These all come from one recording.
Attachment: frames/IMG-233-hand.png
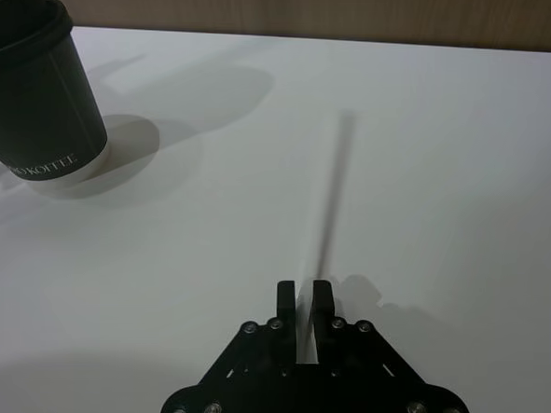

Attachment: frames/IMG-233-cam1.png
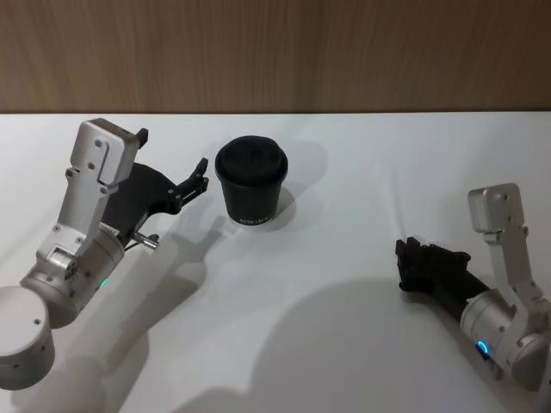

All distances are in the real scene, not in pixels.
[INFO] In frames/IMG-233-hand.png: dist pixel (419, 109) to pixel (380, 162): 6.4 cm.
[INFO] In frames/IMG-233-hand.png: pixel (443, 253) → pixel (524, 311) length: 4.4 cm.
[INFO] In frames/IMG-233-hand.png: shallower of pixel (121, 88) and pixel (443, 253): Pixel (443, 253).
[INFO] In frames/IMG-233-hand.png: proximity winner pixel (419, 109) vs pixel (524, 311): Pixel (524, 311).
